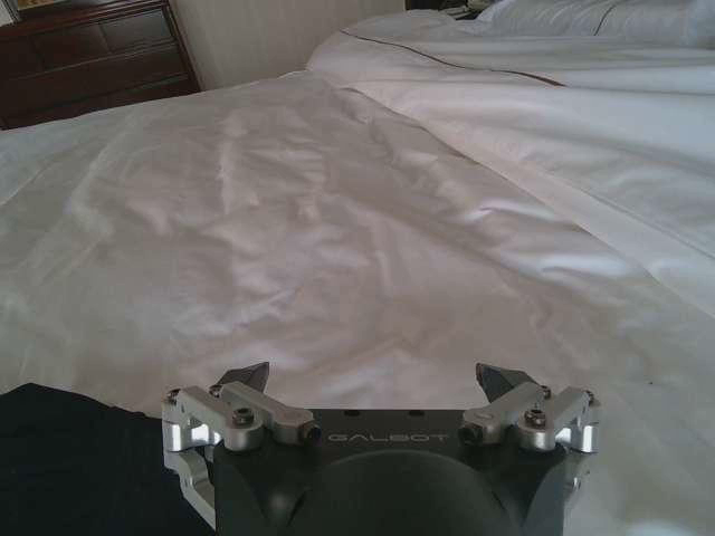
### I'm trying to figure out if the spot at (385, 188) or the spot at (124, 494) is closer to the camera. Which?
Between the spot at (385, 188) and the spot at (124, 494), the one closer to the camera is the spot at (124, 494).

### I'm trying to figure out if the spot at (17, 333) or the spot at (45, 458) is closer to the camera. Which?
Between the spot at (17, 333) and the spot at (45, 458), the one closer to the camera is the spot at (45, 458).

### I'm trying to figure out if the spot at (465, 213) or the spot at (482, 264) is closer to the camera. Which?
Between the spot at (465, 213) and the spot at (482, 264), the one closer to the camera is the spot at (482, 264).

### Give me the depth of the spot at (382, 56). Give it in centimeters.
The spot at (382, 56) has a depth from the camera of 88.3 cm.

